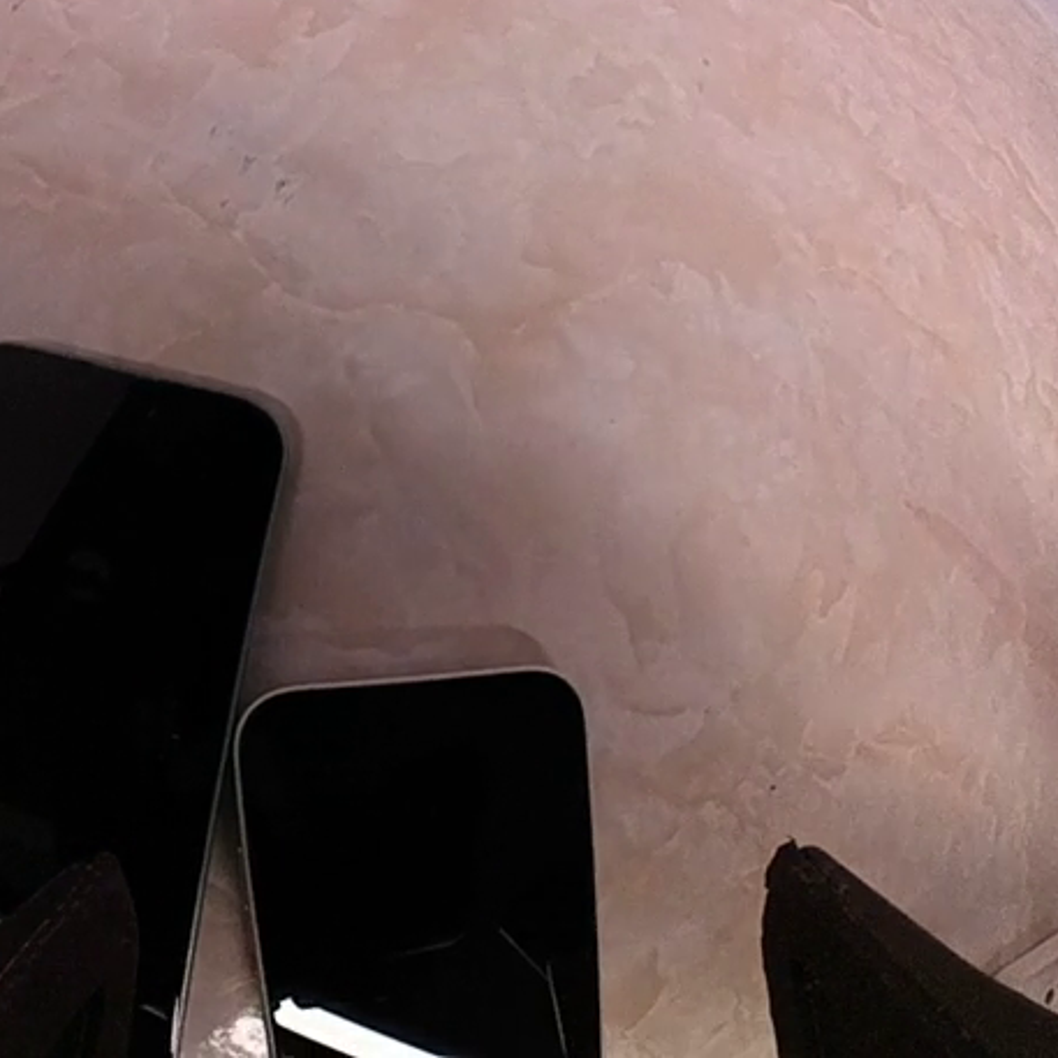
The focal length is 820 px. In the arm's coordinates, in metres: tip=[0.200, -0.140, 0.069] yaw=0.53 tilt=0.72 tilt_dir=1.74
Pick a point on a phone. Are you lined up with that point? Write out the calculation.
Phone: at (415, 813)
Spot straight below the gripper: (352, 827)
Error right in the picture: about 0.013 m
Error up in the picture: about 0.002 m
Picture right, in the arm's axes = (cos(yaw), sin(yaw)) = (cos(0.53), sin(0.53)) = (0.863, 0.506)
Picture up, in the arm's axes = (-sin(yaw), cos(yaw)) = (-0.506, 0.863)
Move = error right * picture right + error up * picture up = 0.013 * (0.863, 0.506) + 0.002 * (-0.506, 0.863) = (0.010, 0.008) m
Target = tip + move = (0.200, -0.140) + (0.010, 0.008) = (0.210, -0.132) m
Distance to move = sqrt(0.010^2 + 0.008^2) = 0.013 m
Lined up (within 0.02 m)? 0.013 < 0.02, so yes
